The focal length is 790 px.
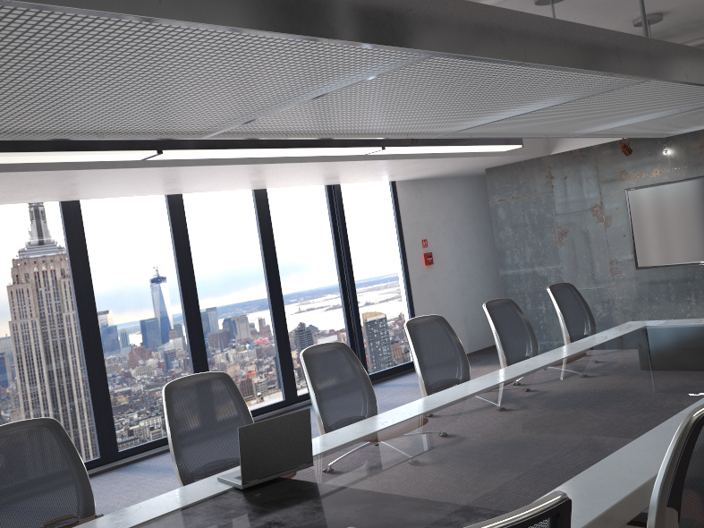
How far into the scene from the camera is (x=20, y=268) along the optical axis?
7127 mm

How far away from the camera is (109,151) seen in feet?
14.9

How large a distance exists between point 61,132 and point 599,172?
7702mm

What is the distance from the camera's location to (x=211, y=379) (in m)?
4.33

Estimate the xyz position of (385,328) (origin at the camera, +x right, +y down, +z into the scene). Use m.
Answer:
(0.43, 0.84, 10.31)

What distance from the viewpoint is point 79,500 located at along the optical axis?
11.7ft

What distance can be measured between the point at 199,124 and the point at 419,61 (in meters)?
1.08

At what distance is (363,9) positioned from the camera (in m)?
2.31

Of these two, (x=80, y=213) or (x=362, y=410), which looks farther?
(x=80, y=213)

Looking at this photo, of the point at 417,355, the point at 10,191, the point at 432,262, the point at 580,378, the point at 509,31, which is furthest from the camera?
the point at 432,262

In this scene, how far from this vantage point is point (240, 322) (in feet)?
28.8

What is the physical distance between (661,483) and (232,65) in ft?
5.65

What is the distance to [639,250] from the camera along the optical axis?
916cm

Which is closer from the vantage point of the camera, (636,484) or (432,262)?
(636,484)

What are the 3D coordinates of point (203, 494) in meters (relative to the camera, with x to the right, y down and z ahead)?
(-0.65, 1.01, 3.46)

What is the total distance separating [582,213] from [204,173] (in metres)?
5.09

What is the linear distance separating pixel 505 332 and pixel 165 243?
3.84 meters

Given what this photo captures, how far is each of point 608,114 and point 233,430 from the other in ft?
9.69

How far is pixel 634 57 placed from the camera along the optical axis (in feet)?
11.7

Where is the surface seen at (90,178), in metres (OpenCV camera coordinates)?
(-1.98, -0.65, 6.03)

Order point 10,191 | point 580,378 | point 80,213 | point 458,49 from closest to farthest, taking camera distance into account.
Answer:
point 458,49, point 580,378, point 10,191, point 80,213

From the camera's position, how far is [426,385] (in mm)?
5456

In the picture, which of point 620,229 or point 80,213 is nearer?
point 80,213
